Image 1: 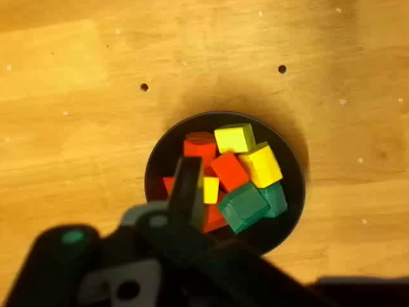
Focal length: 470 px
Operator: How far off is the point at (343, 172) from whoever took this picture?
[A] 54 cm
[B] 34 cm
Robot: [A]
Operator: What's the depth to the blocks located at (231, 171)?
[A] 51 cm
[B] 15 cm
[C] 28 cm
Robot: [A]
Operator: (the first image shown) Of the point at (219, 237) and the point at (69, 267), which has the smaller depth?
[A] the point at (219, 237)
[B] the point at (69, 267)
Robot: [B]
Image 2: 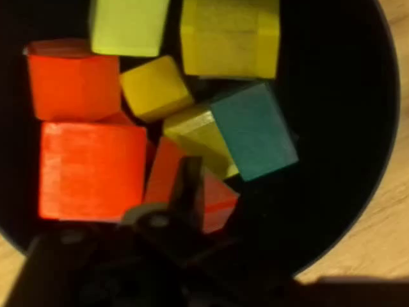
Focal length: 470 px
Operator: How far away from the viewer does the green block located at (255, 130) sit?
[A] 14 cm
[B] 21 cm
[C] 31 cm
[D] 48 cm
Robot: [B]
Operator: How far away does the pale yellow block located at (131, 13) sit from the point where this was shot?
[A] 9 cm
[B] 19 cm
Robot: [B]
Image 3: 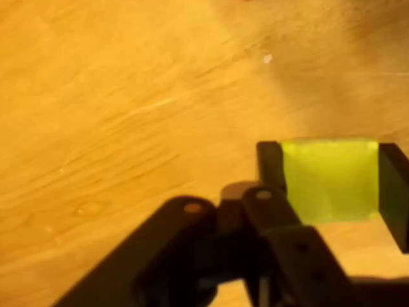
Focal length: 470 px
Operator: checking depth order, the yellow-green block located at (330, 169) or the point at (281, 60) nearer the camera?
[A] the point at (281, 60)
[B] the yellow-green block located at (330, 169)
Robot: [B]
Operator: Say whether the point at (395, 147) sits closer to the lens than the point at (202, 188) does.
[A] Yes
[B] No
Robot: [A]
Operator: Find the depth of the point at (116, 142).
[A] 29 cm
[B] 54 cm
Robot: [A]
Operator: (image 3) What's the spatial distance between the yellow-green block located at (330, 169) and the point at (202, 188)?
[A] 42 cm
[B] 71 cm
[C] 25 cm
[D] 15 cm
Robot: [D]
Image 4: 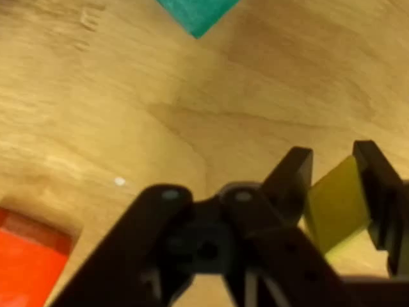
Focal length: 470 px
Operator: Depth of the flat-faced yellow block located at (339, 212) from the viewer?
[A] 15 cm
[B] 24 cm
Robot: [A]
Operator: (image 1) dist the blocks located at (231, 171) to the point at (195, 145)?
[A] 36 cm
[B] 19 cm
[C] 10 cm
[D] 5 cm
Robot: [D]
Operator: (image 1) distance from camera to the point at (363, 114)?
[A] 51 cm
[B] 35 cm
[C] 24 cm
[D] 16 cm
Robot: [A]
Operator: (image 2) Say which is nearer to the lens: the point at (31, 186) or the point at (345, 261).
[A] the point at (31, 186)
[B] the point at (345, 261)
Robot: [A]
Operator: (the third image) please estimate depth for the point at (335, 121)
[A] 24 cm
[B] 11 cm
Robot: [A]
